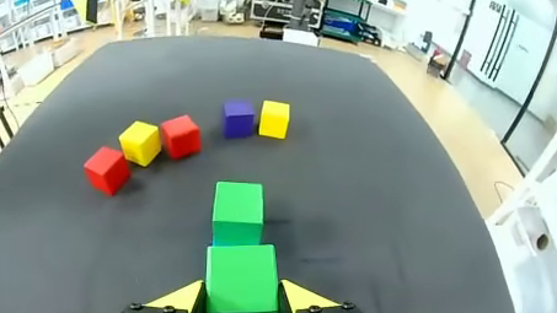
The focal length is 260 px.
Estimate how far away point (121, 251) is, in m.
0.189
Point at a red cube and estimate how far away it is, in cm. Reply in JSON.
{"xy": [108, 171], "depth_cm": 20.5}
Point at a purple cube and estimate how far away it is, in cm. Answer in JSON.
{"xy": [239, 112], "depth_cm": 27.1}
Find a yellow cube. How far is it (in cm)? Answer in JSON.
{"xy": [140, 142], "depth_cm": 22.9}
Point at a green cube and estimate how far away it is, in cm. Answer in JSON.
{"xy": [239, 199], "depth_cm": 15.9}
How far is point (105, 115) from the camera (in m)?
0.303
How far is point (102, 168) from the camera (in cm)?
20.4
